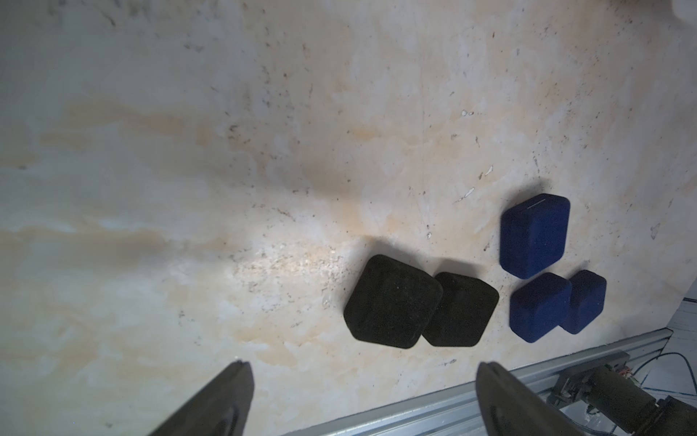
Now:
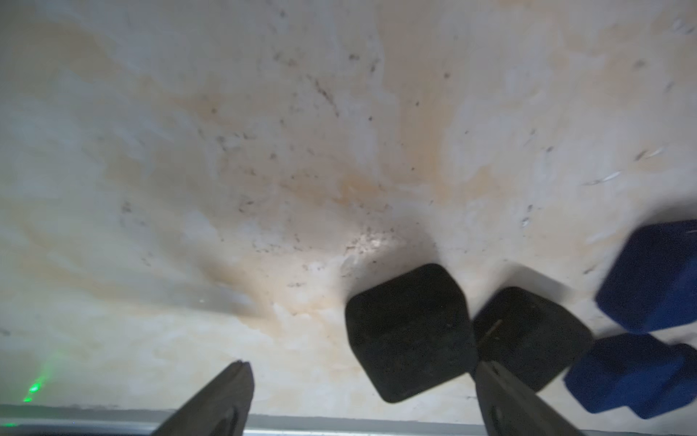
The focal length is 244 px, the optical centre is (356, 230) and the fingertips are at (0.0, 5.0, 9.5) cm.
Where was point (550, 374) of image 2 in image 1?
[482, 324]
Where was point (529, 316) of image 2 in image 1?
[451, 291]
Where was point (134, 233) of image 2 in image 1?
[188, 327]
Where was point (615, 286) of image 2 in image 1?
[506, 252]
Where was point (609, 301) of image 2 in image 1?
[507, 263]
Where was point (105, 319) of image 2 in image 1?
[174, 392]
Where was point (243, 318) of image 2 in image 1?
[266, 360]
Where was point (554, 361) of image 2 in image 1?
[479, 315]
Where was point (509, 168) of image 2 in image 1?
[404, 210]
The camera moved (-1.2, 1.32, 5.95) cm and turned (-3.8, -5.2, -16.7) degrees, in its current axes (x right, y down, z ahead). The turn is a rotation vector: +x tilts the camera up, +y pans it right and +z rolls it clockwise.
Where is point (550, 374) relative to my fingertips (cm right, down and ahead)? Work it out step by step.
Same point in image 1: (482, 324)
Lens distortion: small
Corrected for the turn = (482, 324) rotated by (3.8, 5.2, 16.7) degrees = (476, 346)
Disparity in x = 476 - 550 = -74 px
Pixels from centre = 476 - 356 = 120 px
Depth = (focal length × move right - pixels from centre × move ahead) / disparity = (244 × (-1.2) - 120 × 5.95) / (-74) = (-292.8 - 714) / (-74) = -1006.8 / (-74) = 13.6 cm
Right of the camera ≈ 10.9 cm
Down from the camera ≈ 7.5 cm
Offset = (right, down, depth) - fingertips = (10.9, 7.5, 13.6) - (0.0, 5.0, 9.5) = (10.9, 2.5, 4.1) cm
Between the fingers? no
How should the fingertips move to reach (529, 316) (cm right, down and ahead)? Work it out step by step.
Same point in image 1: (451, 291)
Lens distortion: small
Corrected for the turn = (451, 291) rotated by (3.8, 5.2, 16.7) degrees = (455, 304)
Disparity in x = 455 - 529 = -74 px
Pixels from centre = 455 - 356 = 99 px
Depth = (focal length × move right - pixels from centre × move ahead) / disparity = (244 × (-1.2) - 99 × 5.95) / (-74) = (-292.8 - 589.05) / (-74) = -881.85 / (-74) = 11.9 cm
Right of the camera ≈ 8.4 cm
Down from the camera ≈ 3.9 cm
Offset = (right, down, depth) - fingertips = (8.4, 3.9, 11.9) - (0.0, 5.0, 9.5) = (8.4, -1.1, 2.4) cm
Between the fingers? no
